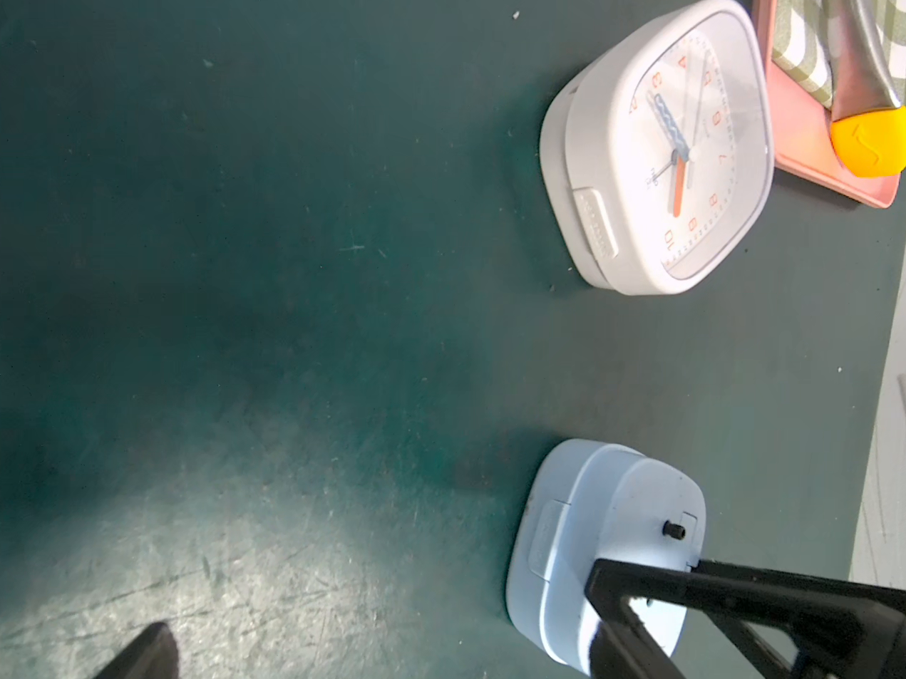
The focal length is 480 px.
left or right the white clock: Right
the white clock distance from viewpoint: 17.1 cm
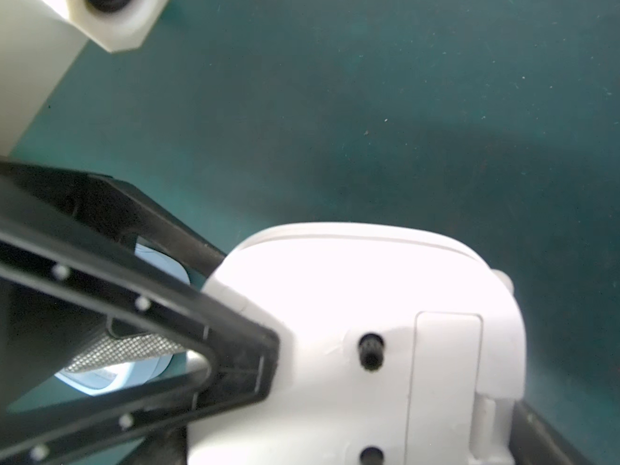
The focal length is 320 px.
left or right the closed battery cover at (443, 404): Right
the closed battery cover at (443, 404) distance from viewpoint: 7.6 cm
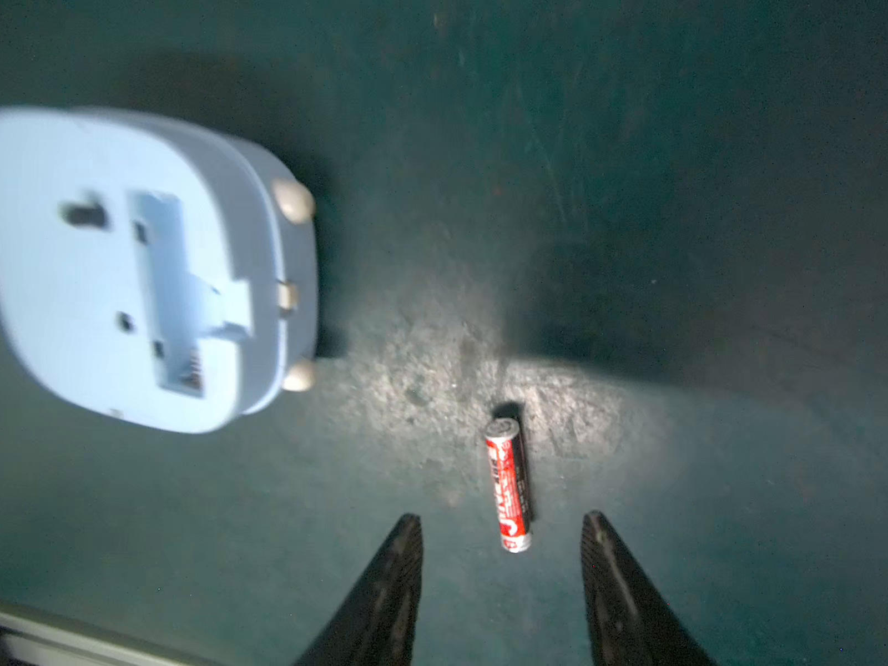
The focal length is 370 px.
the battery distance from viewpoint: 14.1 cm
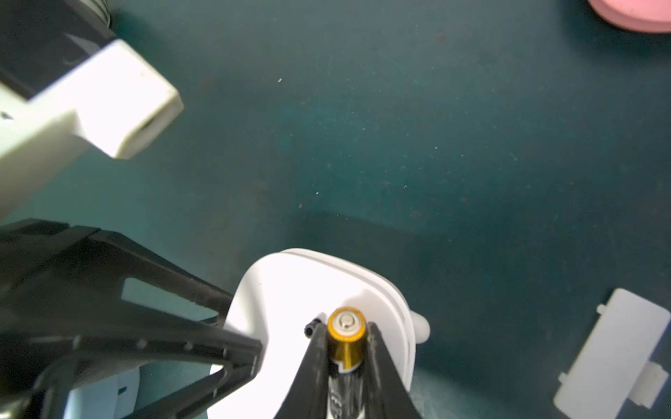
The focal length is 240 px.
the battery at (347, 337) distance from viewpoint: 7.5 cm
